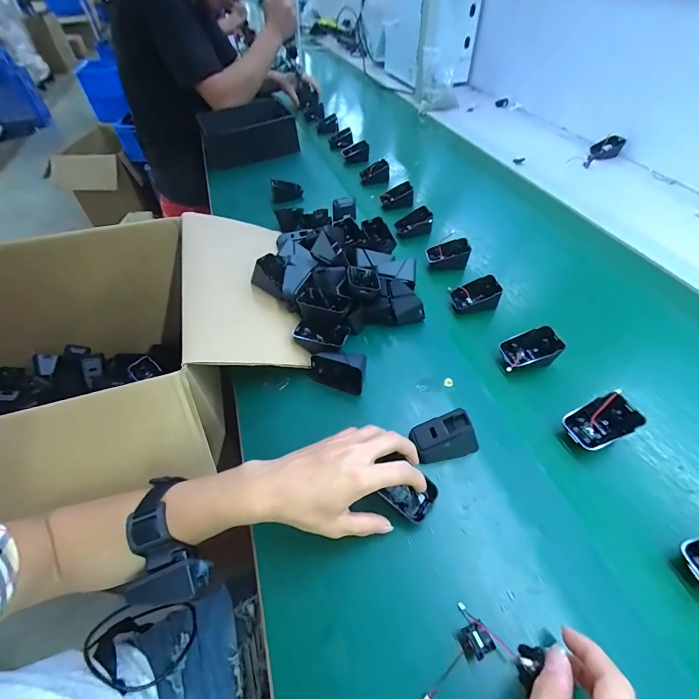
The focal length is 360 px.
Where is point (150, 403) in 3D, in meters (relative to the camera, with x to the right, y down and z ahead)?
(-0.215, 0.059, 0.389)

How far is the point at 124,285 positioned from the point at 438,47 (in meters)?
1.123

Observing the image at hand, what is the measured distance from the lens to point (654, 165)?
0.836 metres

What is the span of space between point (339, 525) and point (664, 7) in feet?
4.418

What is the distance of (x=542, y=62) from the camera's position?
1071mm

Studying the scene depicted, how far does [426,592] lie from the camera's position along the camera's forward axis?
31.0 centimetres

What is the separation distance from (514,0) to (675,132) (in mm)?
649

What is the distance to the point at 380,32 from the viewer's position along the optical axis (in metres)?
1.456

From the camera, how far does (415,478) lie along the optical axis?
317 mm

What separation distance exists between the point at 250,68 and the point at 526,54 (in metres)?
0.825

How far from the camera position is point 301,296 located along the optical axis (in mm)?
488

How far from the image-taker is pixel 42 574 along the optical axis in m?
0.304

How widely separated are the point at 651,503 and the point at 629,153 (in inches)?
35.65

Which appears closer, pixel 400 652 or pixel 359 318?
pixel 400 652

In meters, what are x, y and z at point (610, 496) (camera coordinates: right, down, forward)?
(0.261, 0.147, 0.360)

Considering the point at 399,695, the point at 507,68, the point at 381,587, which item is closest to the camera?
the point at 399,695

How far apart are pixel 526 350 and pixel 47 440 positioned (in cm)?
55.4

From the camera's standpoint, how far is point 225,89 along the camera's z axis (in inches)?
38.53

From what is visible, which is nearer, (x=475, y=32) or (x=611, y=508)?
(x=611, y=508)

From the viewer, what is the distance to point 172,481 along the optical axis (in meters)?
0.335

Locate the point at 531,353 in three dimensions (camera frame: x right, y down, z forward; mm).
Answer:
(234, 5, 463)

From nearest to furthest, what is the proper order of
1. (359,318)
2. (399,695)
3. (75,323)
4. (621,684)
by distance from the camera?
(621,684)
(399,695)
(359,318)
(75,323)

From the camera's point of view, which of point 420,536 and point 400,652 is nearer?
point 400,652
